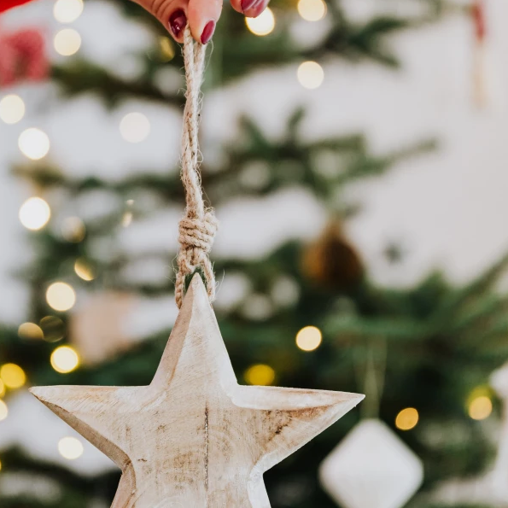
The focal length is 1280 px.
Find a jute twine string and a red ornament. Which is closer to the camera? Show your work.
Jute twine string: at (195, 202), depth ~ 59.0 cm
Red ornament: at (6, 52), depth ~ 118.3 cm
Compare the depths: 59.0 < 118.3
Answer: jute twine string
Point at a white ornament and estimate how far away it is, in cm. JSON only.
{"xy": [371, 474], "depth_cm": 97.7}
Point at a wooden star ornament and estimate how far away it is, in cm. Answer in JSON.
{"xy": [195, 446], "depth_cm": 58.2}
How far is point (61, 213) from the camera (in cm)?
125.3
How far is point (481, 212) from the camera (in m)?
1.662
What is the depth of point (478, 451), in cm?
116.0
